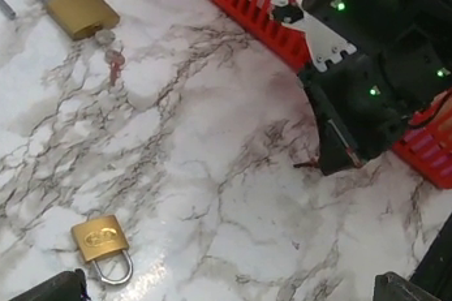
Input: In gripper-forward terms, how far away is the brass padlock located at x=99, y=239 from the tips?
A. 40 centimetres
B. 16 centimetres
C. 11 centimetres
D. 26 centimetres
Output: B.
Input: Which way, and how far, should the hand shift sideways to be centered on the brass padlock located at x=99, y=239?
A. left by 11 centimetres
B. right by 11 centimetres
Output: A.
